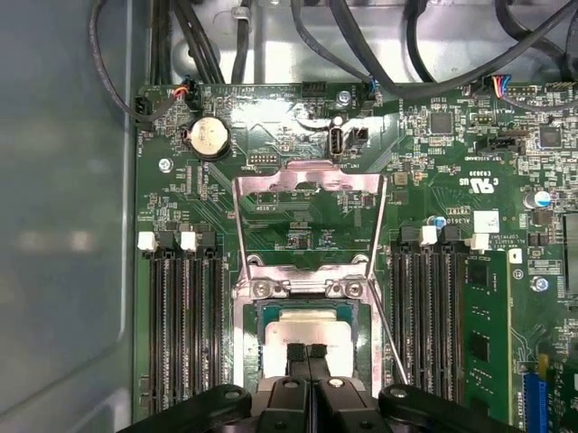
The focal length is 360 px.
**Question:** Find the distance between the surface at column 466, row 229 and the camera. [cm]
**Answer:** Roughly 18.6 cm.

**Question:** Is the surface at column 300, row 22 located more distant from the camera compared to the surface at column 214, row 357? Return a boolean.
**Answer:** False

**Question:** The green motherboard located at column 181, row 190 and the surface at column 214, row 357: distance in cm?
**Answer:** Roughly 8.8 cm.

**Question:** how far away is the green motherboard located at column 181, row 190 from the camera in this shot
[cm]
**Answer:** Roughly 18.9 cm.

**Question:** Report the depth value at the surface at column 334, row 351. [cm]
**Answer:** Roughly 17.4 cm.

**Question:** is the camera less than 10 cm away from the surface at column 229, row 225
Return a boolean.
**Answer:** False

**Question:** If I'm looking through this camera, how far away is the surface at column 351, row 412 in cm?
**Answer:** Roughly 9.3 cm.

